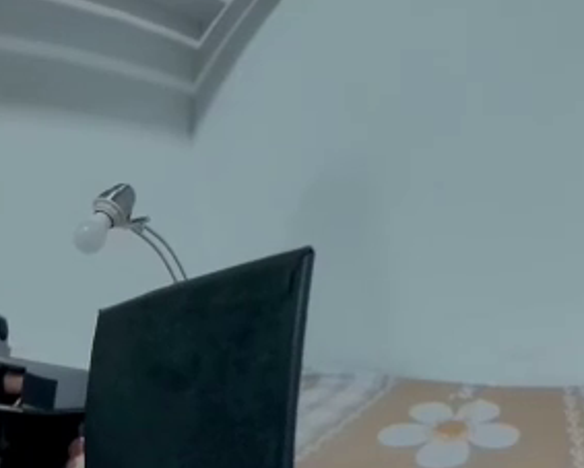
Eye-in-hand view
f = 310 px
the point at [488, 332] depth: 413 millimetres.
the point at [395, 174] ↔ the point at [422, 209] distance: 85 millimetres.
camera range to the point at [145, 198]: 888 millimetres.
camera range to the point at [395, 174]: 562 millimetres.
the point at [316, 77] range from camera: 717 millimetres.
measured depth of the point at [422, 209]: 519 millimetres.
the point at [473, 227] distance to camera: 454 millimetres.
camera-to-point at [467, 165] distance: 474 millimetres.
